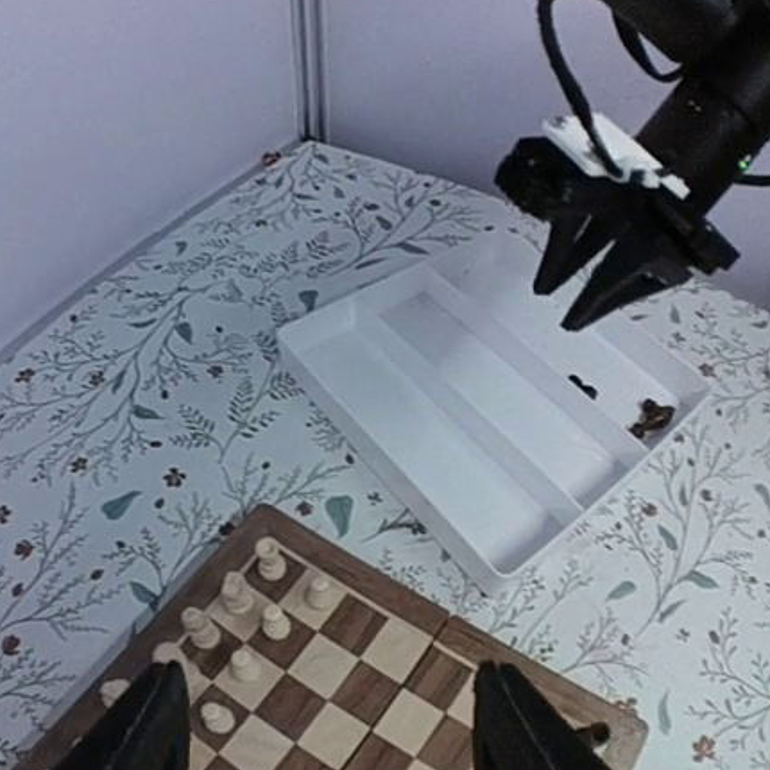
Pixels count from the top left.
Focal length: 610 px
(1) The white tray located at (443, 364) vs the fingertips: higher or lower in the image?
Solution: higher
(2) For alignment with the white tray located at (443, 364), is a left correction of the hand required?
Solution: no
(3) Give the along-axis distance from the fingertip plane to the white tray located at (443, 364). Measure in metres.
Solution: 0.397m
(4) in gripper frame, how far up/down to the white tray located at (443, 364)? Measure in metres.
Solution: down: 0.115m
